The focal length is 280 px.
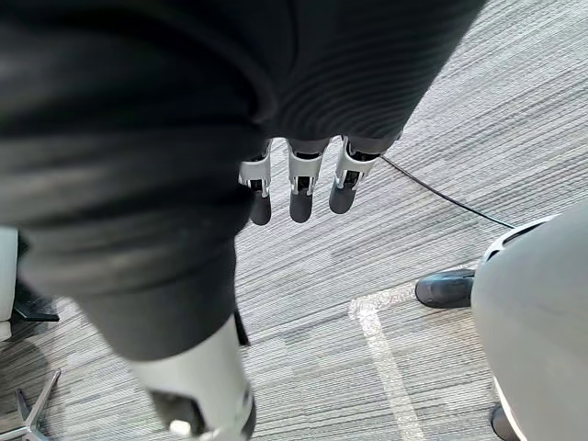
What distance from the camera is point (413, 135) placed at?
55.7cm

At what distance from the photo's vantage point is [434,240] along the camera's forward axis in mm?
530

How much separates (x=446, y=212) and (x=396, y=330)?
248 millimetres

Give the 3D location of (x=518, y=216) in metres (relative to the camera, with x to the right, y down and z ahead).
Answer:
(0.402, -0.028, 0.476)

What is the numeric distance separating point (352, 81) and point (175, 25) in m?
0.038

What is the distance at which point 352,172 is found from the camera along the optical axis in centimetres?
14.2

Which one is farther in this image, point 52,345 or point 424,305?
point 52,345

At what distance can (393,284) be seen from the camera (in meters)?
0.558

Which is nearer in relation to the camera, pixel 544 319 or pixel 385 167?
pixel 544 319

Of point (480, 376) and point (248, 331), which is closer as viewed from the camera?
point (480, 376)

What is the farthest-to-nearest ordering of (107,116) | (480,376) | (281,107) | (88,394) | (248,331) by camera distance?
(88,394)
(248,331)
(480,376)
(281,107)
(107,116)

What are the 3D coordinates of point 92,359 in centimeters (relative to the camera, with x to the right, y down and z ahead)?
(-68.0, 44.7, 97.6)

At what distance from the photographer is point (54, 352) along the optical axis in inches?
43.07

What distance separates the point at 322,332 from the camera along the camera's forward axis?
2.036ft

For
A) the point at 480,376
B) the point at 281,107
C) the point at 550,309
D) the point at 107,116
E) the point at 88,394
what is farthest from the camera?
the point at 88,394

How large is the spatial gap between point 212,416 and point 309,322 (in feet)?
1.974

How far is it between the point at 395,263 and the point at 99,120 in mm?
581

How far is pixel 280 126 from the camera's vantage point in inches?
2.89

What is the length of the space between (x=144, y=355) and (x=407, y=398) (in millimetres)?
622

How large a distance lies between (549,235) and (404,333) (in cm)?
49.0

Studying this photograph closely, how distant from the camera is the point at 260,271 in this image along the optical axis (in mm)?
707

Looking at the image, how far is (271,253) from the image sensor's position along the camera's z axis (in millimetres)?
693

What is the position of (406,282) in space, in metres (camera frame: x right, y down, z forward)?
(0.238, 0.099, 0.547)
